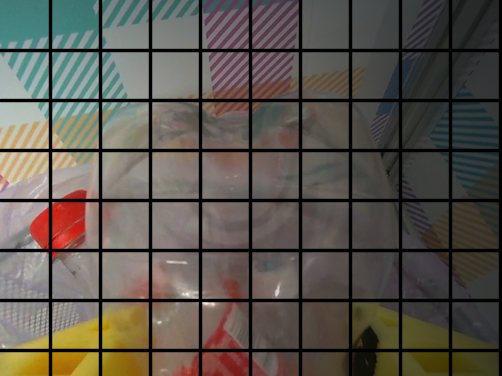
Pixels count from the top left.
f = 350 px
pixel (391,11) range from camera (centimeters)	34.3
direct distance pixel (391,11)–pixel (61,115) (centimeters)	34.6
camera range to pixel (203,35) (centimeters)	31.7
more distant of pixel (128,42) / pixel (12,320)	pixel (128,42)
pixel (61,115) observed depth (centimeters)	35.3
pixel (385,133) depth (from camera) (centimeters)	50.1
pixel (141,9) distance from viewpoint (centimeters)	28.4
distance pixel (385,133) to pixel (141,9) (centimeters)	36.2
